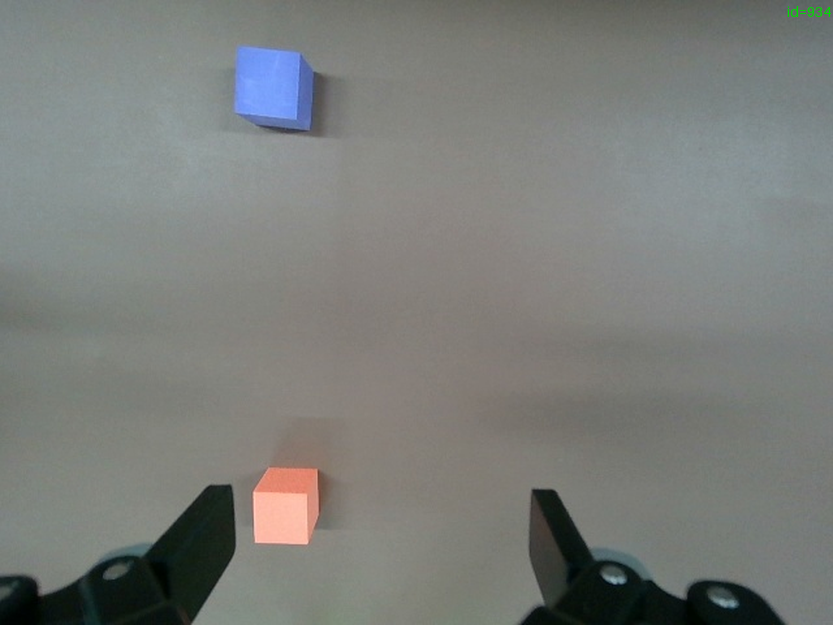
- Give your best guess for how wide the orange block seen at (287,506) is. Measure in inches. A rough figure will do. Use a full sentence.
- To fit around the orange block seen at (287,506), the fingers should spread 3 in.
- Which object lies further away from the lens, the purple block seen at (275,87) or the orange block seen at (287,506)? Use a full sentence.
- As for the purple block seen at (275,87) and the orange block seen at (287,506), the farther away is the orange block.
